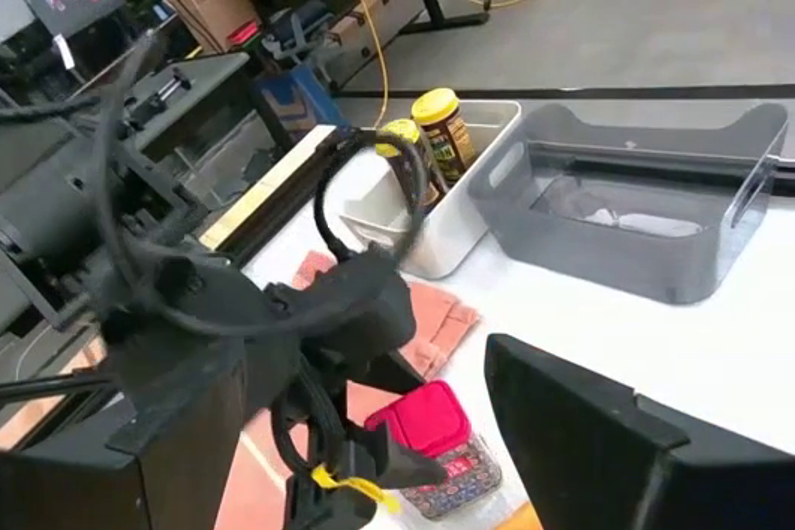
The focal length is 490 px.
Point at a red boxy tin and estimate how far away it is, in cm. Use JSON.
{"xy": [427, 421], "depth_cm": 30.7}
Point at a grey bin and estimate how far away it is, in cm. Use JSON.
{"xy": [623, 207], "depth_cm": 44.0}
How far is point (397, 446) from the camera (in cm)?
26.3
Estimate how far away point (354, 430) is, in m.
0.257
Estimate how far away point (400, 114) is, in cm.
266.9
